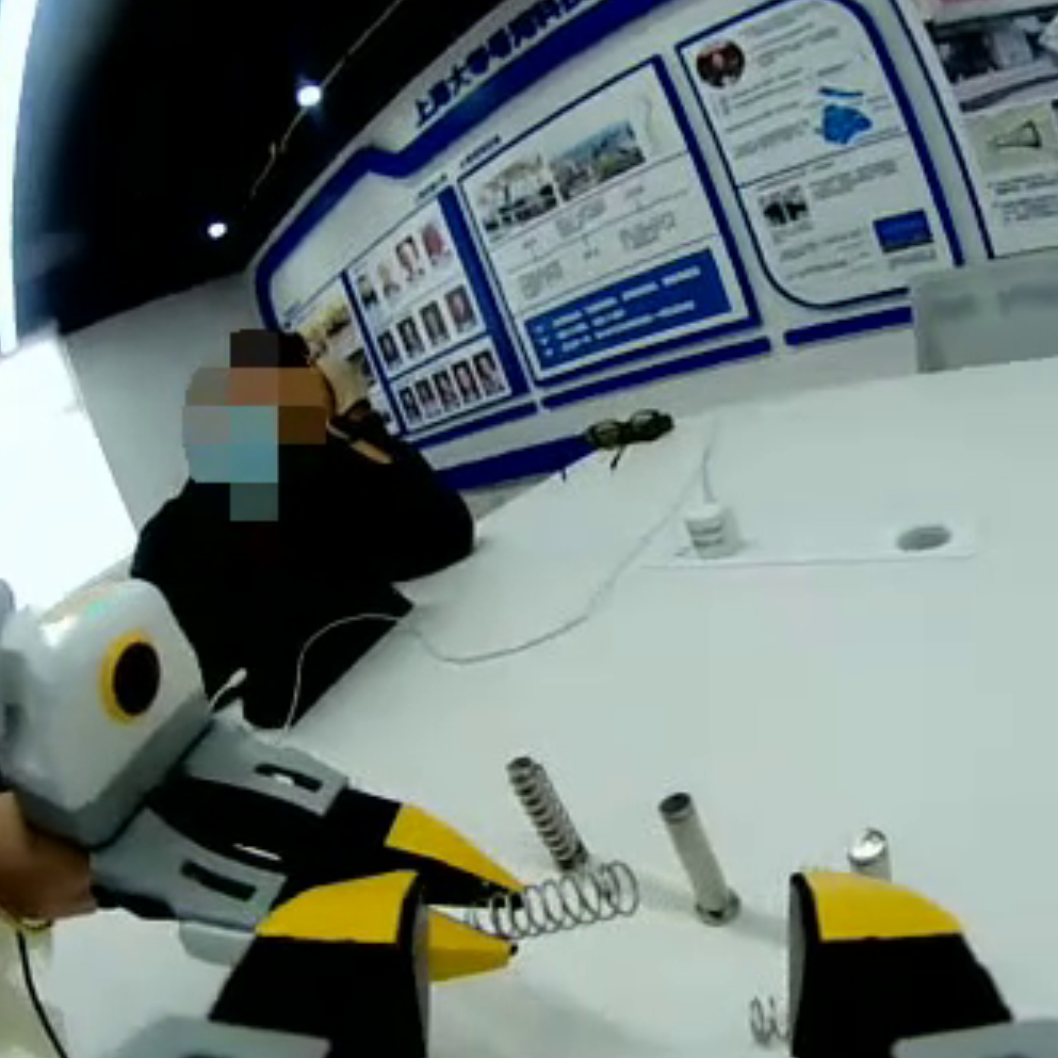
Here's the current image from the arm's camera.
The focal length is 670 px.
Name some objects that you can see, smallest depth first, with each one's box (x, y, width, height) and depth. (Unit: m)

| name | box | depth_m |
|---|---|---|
| metal cylinder | [847, 828, 45, 51] | 0.160 |
| metal cylinder | [658, 793, 80, 131] | 0.218 |
| white charger | [684, 502, 58, 57] | 0.529 |
| black sunglasses | [582, 409, 92, 61] | 1.108 |

